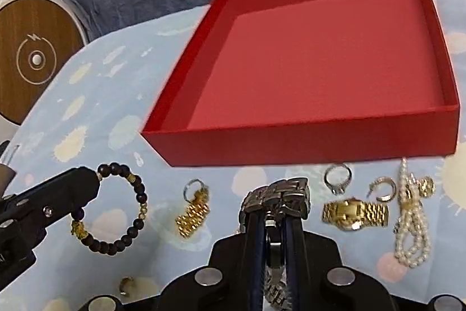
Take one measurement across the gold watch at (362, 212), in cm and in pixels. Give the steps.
True span ~ 4.4 cm
Edges: (321, 216), (389, 211)
Span in the image = sqrt((389 - 321)**2 + (216 - 211)**2) = 68 px
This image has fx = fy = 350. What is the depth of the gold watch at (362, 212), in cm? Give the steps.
Depth = focal length * true span / span in the image = 350 * 4.4 / 68 = 22.6 cm
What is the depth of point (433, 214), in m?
0.198
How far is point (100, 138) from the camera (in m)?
0.381
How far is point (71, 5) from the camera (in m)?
1.087
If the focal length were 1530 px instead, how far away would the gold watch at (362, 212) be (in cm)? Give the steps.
Depth = focal length * true span / span in the image = 1530 * 4.4 / 68 = 99.0 cm
